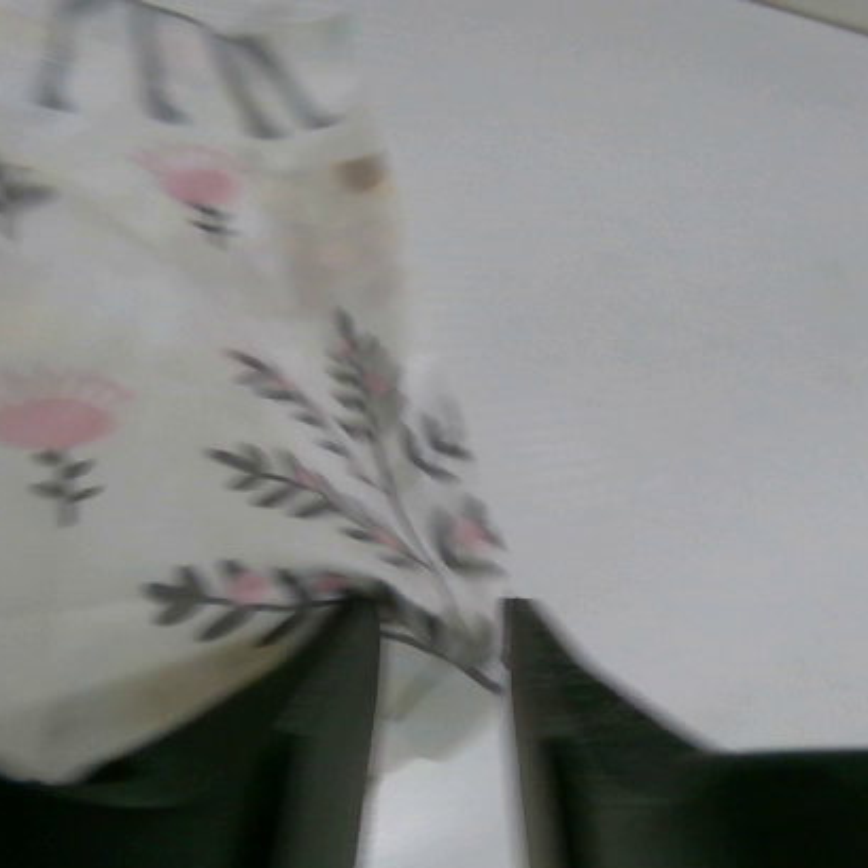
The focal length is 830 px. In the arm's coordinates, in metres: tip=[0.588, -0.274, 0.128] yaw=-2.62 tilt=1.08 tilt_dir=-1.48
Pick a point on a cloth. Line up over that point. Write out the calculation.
Cloth: pixel (117, 408)
Going straight down, the gripper lands at: (244, 595)
Gap right in the picture ≈ -0.033 m
Gap up in the picture ≈ 0.047 m
Picture right, in the arm's axes = (cos(yaw), sin(yaw)) = (cos(-2.62), sin(-2.62)) = (-0.867, -0.498)
Picture up, in the arm's axes = (-sin(yaw), cos(yaw)) = (0.498, -0.867)
Move = gap right * picture right + gap up * picture up = -0.033 * (-0.867, -0.498) + 0.047 * (0.498, -0.867) = (0.052, -0.024) m
Goal = tip + move = (0.588, -0.274) + (0.052, -0.024) = (0.640, -0.298) m
Length of the move = sqrt(0.052^2 + (-0.024)^2) = 0.057 m
Lined up to begin with (within 0.02 m)? 0.057 >= 0.02, so no
